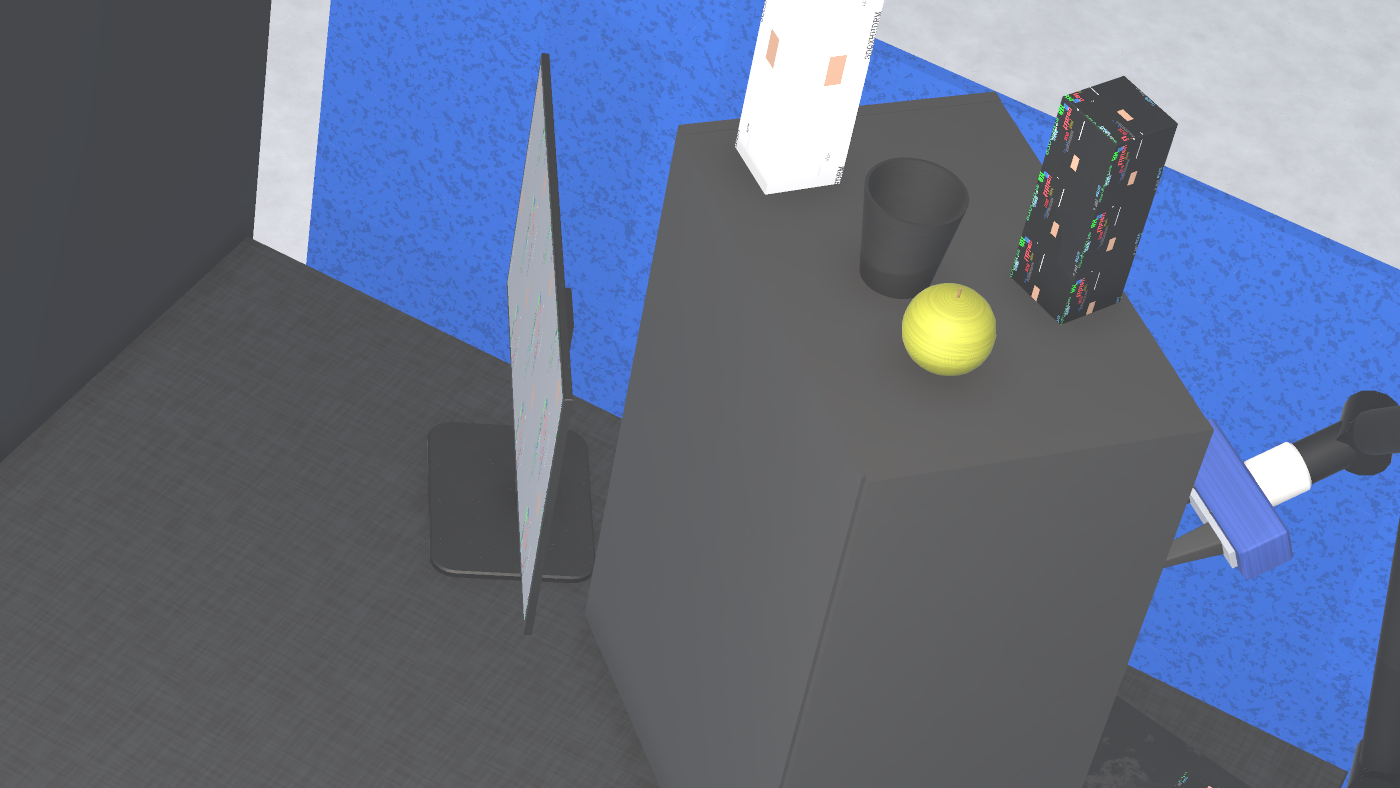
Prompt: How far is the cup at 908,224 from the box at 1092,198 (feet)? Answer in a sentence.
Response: In the real scene, the cup at 908,224 and the box at 1092,198 are separated by 0.5 feet, point to point.

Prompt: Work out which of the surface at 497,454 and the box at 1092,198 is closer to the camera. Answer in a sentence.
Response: Comparing how far the surface at 497,454 and the box at 1092,198 are from the camera, the nearer is the box at 1092,198.

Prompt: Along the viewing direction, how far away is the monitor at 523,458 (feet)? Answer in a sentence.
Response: The z-distance from the camera to the monitor at 523,458 is 10.3 feet.

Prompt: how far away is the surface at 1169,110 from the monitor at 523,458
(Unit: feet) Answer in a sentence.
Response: The monitor at 523,458 and the surface at 1169,110 sit about 8.2 feet from each other.

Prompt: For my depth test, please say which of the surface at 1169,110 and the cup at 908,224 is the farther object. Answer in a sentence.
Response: Measured from the camera, the farther of the surface at 1169,110 and the cup at 908,224 is the surface at 1169,110.

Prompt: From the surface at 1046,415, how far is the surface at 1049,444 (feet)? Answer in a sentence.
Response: The vector from the surface at 1046,415 to the surface at 1049,444 has a length of 0.1 feet.

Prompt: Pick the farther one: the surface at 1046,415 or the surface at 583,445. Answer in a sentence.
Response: Comparing how far the surface at 1046,415 and the surface at 583,445 are from the camera, the farther is the surface at 583,445.

